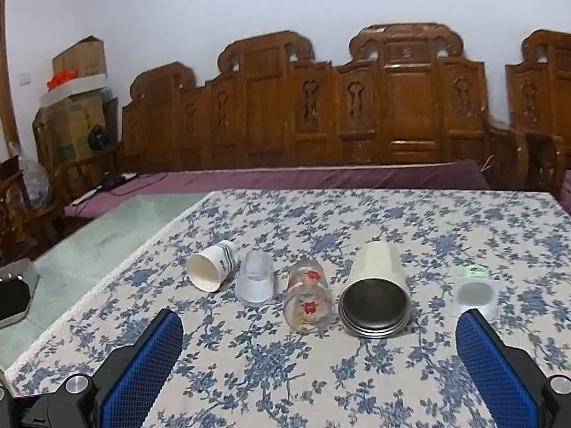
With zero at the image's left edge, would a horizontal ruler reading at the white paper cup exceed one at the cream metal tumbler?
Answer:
no
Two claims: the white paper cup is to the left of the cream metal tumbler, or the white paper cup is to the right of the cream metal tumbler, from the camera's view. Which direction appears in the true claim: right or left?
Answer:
left
